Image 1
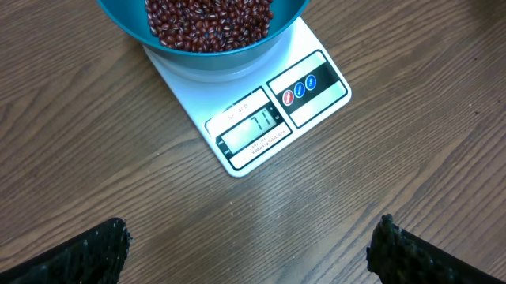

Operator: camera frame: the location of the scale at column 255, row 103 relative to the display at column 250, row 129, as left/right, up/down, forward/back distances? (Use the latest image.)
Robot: 0.2 inches to the right, then 1.0 inches up, then 0.1 inches forward
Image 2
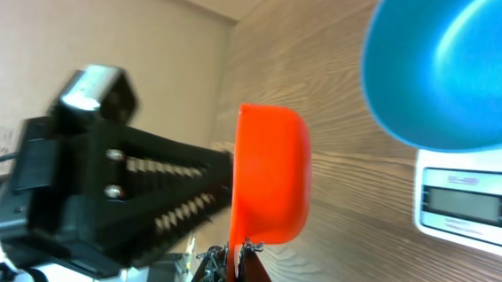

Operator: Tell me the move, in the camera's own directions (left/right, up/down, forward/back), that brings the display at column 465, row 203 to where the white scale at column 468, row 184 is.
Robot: 0.1 inches to the right, then 0.6 inches up, then 0.1 inches back
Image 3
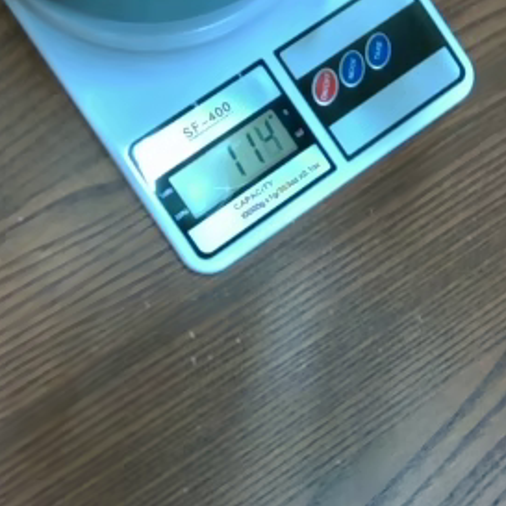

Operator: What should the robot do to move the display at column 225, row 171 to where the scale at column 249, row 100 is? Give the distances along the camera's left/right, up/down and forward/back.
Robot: 0.4 inches to the right, then 1.1 inches up, then 0.1 inches forward
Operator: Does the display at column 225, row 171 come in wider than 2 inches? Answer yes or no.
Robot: No
